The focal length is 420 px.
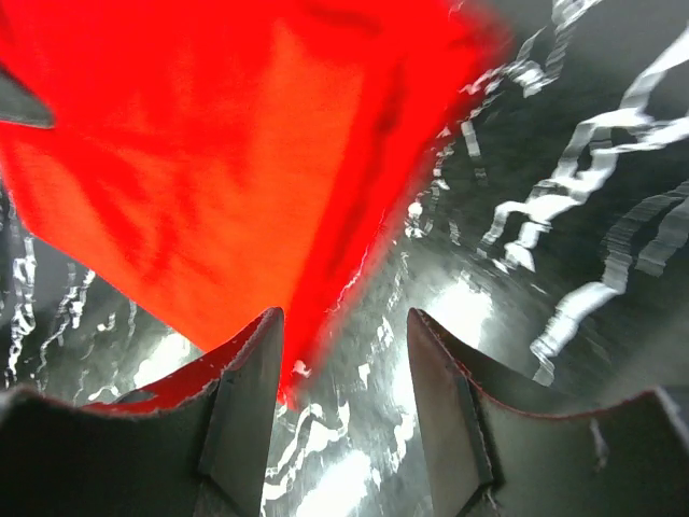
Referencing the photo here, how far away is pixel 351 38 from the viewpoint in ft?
0.672

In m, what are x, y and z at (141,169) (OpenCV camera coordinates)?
(-0.124, -0.056, 0.251)

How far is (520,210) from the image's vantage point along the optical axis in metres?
0.206

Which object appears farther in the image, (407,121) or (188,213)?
(188,213)

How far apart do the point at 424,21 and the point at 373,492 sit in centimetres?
27.9

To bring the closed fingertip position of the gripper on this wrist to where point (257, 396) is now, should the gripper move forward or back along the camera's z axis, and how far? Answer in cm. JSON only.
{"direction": "back", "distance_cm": 4.1}

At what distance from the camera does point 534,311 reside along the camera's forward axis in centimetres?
21.3

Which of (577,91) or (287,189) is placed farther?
(287,189)

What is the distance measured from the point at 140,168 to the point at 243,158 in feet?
0.220

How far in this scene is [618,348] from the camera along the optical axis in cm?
20.1

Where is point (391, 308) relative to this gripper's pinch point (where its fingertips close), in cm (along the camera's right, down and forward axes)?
(2.6, 0.7, 9.5)

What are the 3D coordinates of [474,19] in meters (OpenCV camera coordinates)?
(0.059, -0.115, 0.198)

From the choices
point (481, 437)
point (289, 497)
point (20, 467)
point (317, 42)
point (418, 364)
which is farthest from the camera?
point (289, 497)

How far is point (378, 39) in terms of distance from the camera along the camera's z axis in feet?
0.678

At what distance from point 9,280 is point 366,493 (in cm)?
38.2

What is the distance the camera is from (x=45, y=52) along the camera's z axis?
0.703 ft

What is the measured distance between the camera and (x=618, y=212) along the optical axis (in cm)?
19.0

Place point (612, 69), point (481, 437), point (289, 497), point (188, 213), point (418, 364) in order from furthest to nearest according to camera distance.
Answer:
point (289, 497), point (188, 213), point (612, 69), point (418, 364), point (481, 437)

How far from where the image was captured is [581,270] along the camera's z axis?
0.201 meters

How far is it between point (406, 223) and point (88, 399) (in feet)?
1.125

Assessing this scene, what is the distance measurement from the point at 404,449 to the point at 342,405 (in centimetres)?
4.6

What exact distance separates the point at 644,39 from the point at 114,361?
41.1 centimetres

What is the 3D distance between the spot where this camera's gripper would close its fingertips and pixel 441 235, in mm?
97

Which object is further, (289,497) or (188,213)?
(289,497)

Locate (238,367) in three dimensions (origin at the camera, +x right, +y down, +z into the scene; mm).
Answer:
(-24, 23, 93)

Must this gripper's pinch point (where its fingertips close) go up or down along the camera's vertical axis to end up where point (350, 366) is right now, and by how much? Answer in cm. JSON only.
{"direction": "down", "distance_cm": 4.5}

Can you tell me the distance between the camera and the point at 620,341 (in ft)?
0.655
